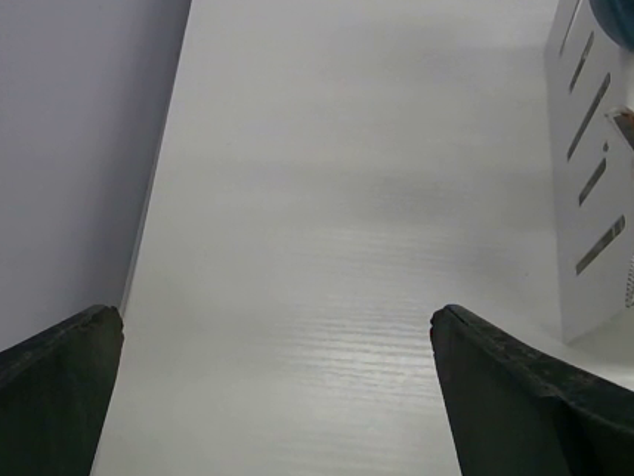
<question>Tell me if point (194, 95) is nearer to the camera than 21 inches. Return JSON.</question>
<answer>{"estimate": true}</answer>
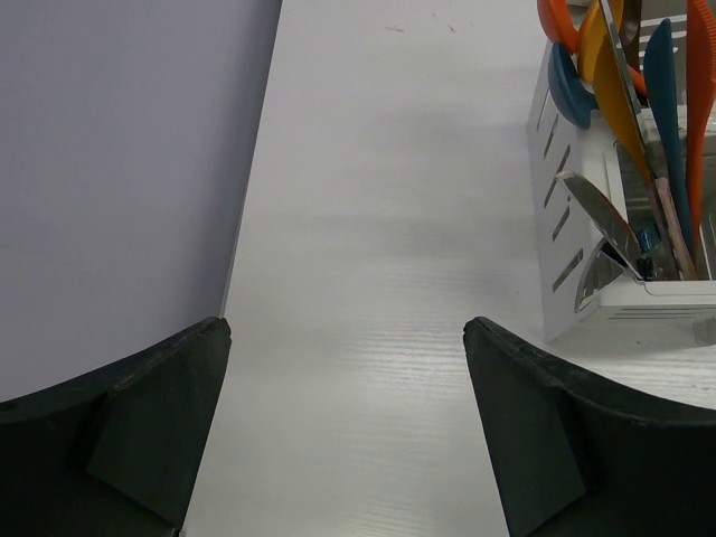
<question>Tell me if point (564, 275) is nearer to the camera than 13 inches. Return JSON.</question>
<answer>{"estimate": true}</answer>
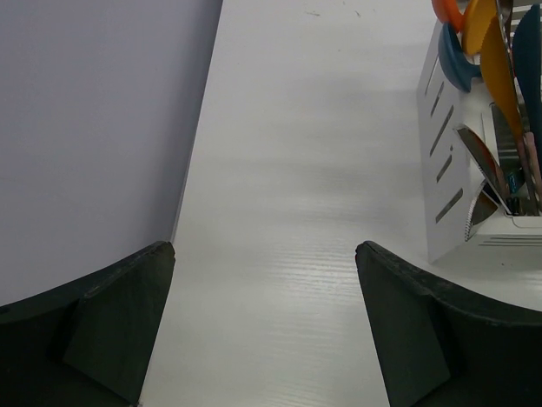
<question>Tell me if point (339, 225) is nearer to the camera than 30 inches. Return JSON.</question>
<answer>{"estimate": true}</answer>
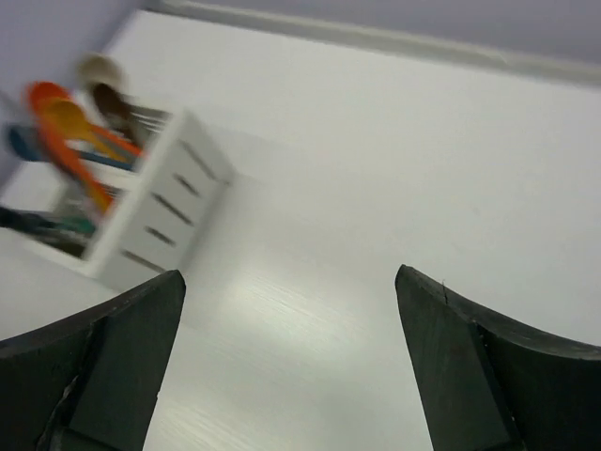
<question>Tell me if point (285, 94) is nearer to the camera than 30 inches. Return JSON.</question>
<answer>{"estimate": true}</answer>
